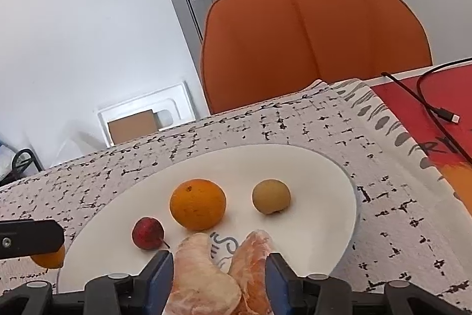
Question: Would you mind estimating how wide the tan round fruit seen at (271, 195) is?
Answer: 2.8 centimetres

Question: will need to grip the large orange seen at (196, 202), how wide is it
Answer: 4.0 centimetres

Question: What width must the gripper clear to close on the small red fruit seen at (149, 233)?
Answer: 2.5 centimetres

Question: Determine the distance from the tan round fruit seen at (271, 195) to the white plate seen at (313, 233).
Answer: 4.7 centimetres

